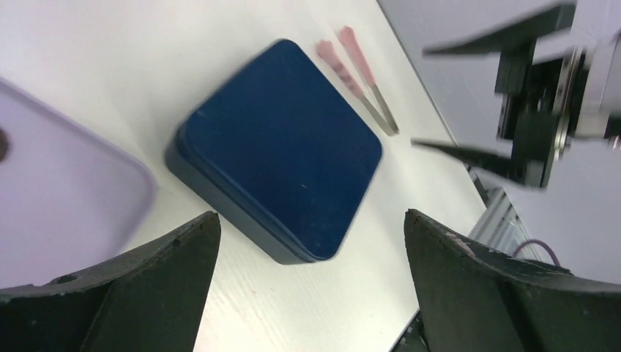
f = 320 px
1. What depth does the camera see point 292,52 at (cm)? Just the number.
34.5
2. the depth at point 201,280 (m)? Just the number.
0.123
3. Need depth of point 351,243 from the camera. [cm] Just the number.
40.7
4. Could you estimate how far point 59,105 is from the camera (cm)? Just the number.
26.7
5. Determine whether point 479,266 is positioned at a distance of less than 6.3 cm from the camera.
no
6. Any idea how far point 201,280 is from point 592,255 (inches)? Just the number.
30.9
